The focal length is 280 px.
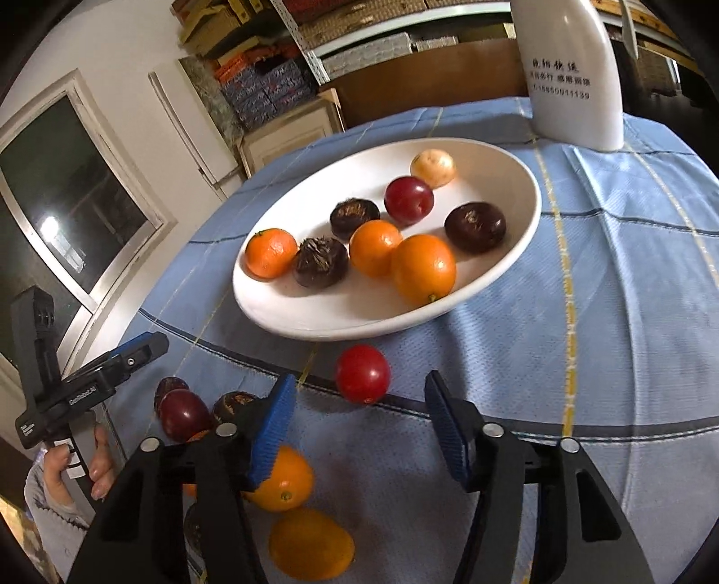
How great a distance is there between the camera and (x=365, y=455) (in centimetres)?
12.5

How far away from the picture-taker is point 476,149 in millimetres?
216

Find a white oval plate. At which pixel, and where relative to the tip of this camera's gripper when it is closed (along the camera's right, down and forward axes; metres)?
(508,260), offset (0.069, -0.058, -0.010)

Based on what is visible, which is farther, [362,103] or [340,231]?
[362,103]

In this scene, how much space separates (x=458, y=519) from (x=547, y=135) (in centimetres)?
40.0

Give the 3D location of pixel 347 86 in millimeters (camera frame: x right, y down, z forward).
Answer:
(-60, -937, 901)

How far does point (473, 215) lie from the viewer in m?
0.162

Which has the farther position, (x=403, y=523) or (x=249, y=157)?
(x=249, y=157)

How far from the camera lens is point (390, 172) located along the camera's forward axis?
28.2 centimetres

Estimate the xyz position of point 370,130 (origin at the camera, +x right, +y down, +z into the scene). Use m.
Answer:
(0.018, -0.361, 0.486)

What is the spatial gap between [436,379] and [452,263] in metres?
0.064

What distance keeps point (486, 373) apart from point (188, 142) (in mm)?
1587

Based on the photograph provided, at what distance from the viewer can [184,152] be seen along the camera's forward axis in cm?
103.6

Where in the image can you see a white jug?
(571, 76)

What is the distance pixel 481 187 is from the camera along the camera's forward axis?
0.685ft

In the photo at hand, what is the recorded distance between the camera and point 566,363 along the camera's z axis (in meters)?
0.110

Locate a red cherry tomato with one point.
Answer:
(363,373)

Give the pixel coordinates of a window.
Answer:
[62, 179]

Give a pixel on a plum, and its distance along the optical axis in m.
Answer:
[184,415], 0.146 m

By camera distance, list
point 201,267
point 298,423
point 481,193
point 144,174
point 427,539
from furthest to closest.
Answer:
point 144,174
point 201,267
point 481,193
point 298,423
point 427,539

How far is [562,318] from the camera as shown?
0.410 ft

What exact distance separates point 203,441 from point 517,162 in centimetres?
25.5
